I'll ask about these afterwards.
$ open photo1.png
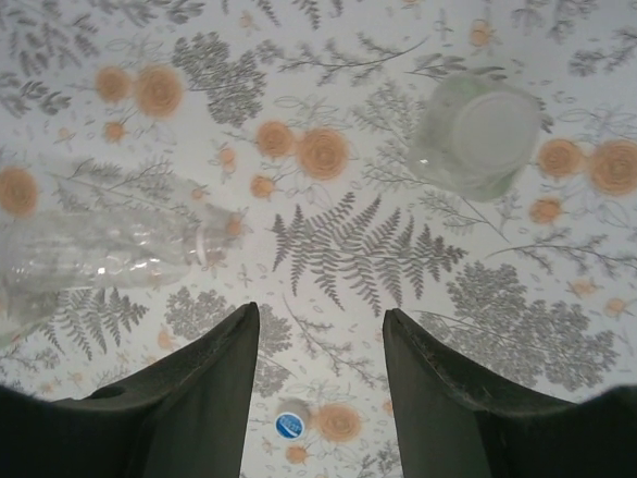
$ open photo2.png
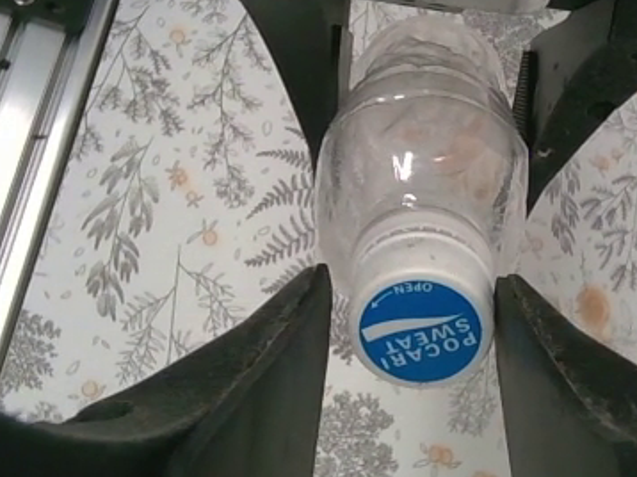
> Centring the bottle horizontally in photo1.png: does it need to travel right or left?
right
